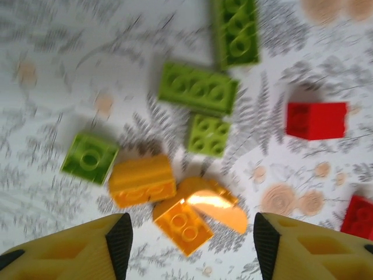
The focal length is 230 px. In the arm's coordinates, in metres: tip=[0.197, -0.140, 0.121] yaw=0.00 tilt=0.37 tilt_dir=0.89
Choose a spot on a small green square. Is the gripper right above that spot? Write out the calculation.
Small green square: at (89, 157)
Spot straight below the gripper: (166, 170)
Offset right in the image ~ -0.055 m
Offset up in the image ~ 0.010 m
Image right, in the arm's axes = (cos(yaw), sin(yaw)) = (cos(0.00), sin(0.00)) = (1.000, 0.000)
Image up, in the arm's axes = (-sin(yaw), cos(yaw)) = (0.000, 1.000)
Move = offset right * image right + offset up * image up = -0.055 * (1.000, 0.000) + 0.010 * (0.000, 1.000) = (-0.055, 0.010) m
Goal = tip + move = (0.197, -0.140) + (-0.055, 0.010) = (0.142, -0.130) m
Distance to move = sqrt((-0.055)**2 + 0.010**2) = 0.056 m
Lined up (within 0.02 m)? 0.056 >= 0.02, so no
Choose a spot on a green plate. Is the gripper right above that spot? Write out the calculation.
Green plate: at (235, 29)
Spot straight below the gripper: (166, 170)
Offset right in the image ~ 0.057 m
Offset up in the image ~ 0.103 m
Image right, in the arm's axes = (cos(yaw), sin(yaw)) = (cos(0.00), sin(0.00)) = (1.000, 0.000)
Image up, in the arm's axes = (-sin(yaw), cos(yaw)) = (0.000, 1.000)
Move = offset right * image right + offset up * image up = 0.057 * (1.000, 0.000) + 0.103 * (0.000, 1.000) = (0.057, 0.103) m
Goal = tip + move = (0.197, -0.140) + (0.057, 0.103) = (0.254, -0.037) m
Distance to move = sqrt(0.057**2 + 0.103**2) = 0.118 m
Lined up (within 0.02 m)? 0.118 >= 0.02, so no
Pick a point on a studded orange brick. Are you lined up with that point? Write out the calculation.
Studded orange brick: at (182, 225)
Spot straight below the gripper: (166, 170)
Offset right in the image ~ 0.013 m
Offset up in the image ~ -0.054 m
Image right, in the arm's axes = (cos(yaw), sin(yaw)) = (cos(0.00), sin(0.00)) = (1.000, 0.000)
Image up, in the arm's axes = (-sin(yaw), cos(yaw)) = (0.000, 1.000)
Move = offset right * image right + offset up * image up = 0.013 * (1.000, 0.000) + (-0.054) * (0.000, 1.000) = (0.013, -0.054) m
Goal = tip + move = (0.197, -0.140) + (0.013, -0.054) = (0.210, -0.194) m
Distance to move = sqrt(0.013**2 + (-0.054)**2) = 0.056 m
Lined up (within 0.02 m)? 0.056 >= 0.02, so no
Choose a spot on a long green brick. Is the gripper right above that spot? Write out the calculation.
Long green brick: at (198, 87)
Spot straight below the gripper: (166, 170)
Offset right in the image ~ 0.030 m
Offset up in the image ~ 0.060 m
Image right, in the arm's axes = (cos(yaw), sin(yaw)) = (cos(0.00), sin(0.00)) = (1.000, 0.000)
Image up, in the arm's axes = (-sin(yaw), cos(yaw)) = (0.000, 1.000)
Move = offset right * image right + offset up * image up = 0.030 * (1.000, 0.000) + 0.060 * (0.000, 1.000) = (0.030, 0.060) m
Goal = tip + move = (0.197, -0.140) + (0.030, 0.060) = (0.227, -0.080) m
Distance to move = sqrt(0.030**2 + 0.060**2) = 0.067 m
Lined up (within 0.02 m)? 0.067 >= 0.02, so no
